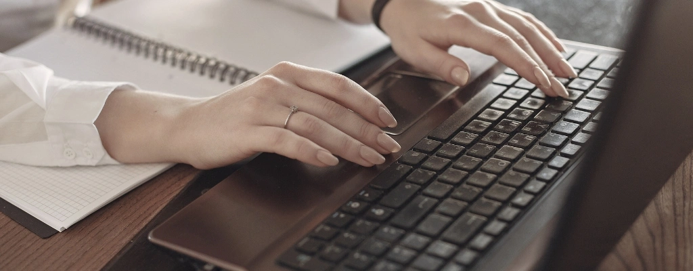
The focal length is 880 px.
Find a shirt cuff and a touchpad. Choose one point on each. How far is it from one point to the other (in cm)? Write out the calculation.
Shirt cuff: pixel (78, 120), depth ≈ 57.8 cm
Touchpad: pixel (409, 97), depth ≈ 60.2 cm
Difference in the image plane ≈ 22.1 cm
Depth difference = 60.2 - 57.8 = 2.4 cm
Distance = sqrt(difference in the image plane^2 + depth difference^2) = sqrt(22.1^2 + 2.4^2) = 22.2 cm
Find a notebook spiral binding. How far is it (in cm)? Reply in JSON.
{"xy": [162, 51], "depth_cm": 71.0}
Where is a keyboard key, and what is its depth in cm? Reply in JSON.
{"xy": [463, 229], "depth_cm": 45.0}
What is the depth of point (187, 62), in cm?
68.7
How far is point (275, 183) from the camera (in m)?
0.52
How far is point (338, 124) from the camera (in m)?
0.54
